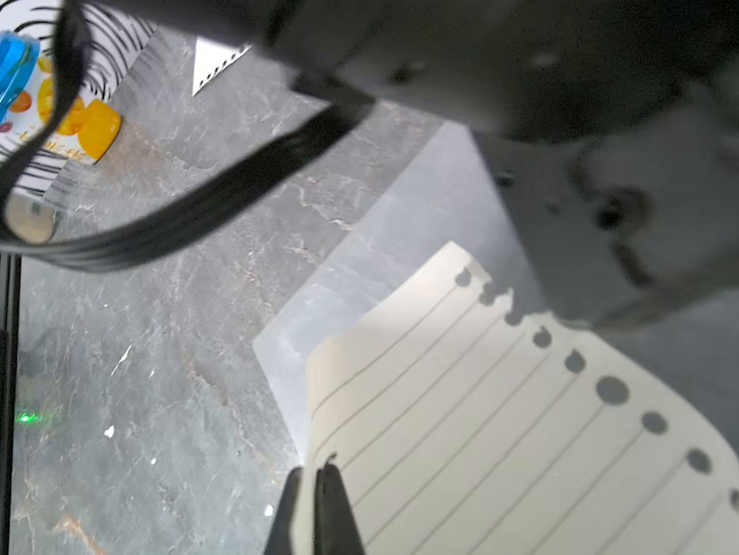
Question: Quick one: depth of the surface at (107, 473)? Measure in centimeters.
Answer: 24.8 cm

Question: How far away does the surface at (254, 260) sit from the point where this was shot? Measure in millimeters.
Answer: 233 mm

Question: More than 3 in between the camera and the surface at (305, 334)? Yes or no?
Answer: Yes

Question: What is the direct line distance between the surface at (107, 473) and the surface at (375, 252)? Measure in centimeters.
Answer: 21.9 cm

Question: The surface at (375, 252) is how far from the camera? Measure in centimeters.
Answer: 19.2 cm

